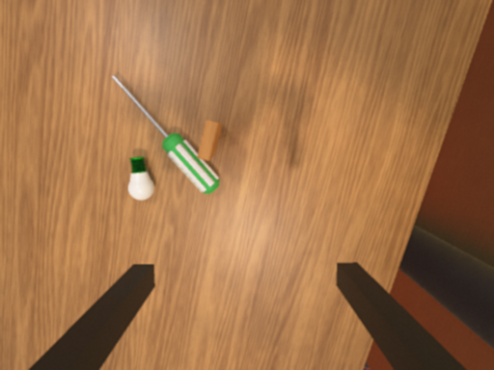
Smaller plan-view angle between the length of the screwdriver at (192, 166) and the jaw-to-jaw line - 51°
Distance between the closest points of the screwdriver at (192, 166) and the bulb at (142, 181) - 1.6 centimetres
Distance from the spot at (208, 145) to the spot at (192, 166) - 4.4 centimetres
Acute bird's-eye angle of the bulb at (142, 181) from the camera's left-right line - 86°
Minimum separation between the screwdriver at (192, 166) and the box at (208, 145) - 0.5 centimetres
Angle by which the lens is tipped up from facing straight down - 12°
